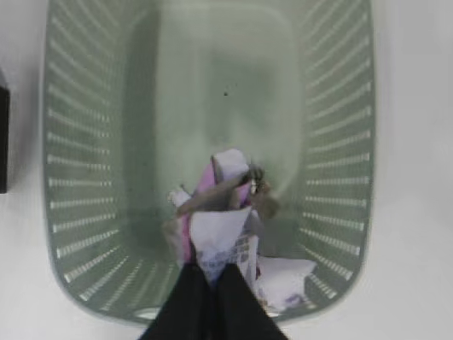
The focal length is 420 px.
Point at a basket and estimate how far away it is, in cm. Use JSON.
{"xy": [72, 206], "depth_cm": 22.2}
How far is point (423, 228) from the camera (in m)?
0.284
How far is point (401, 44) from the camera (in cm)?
28.8
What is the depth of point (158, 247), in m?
0.281
